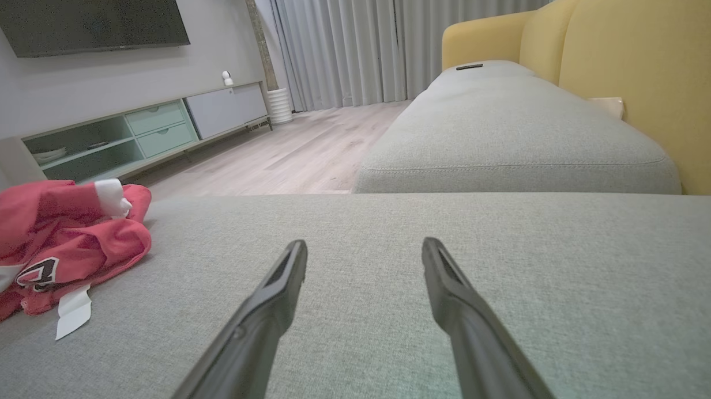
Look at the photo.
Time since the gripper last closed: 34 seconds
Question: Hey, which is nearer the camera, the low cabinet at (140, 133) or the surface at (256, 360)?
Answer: The surface at (256, 360) is closest.

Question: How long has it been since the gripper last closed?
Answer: 34 seconds

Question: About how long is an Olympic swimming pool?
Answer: 50 metres

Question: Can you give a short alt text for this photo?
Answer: A gripper reaches over a grey cushioned surface with a crumpled red garment on the left.

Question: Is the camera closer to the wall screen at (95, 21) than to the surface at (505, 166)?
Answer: no

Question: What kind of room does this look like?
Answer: It looks like a living room with a large sofa.

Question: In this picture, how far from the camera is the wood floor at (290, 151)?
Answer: About 218 cm from the camera.

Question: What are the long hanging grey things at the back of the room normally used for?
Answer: They are curtains, used to cover a window and block light or give privacy.

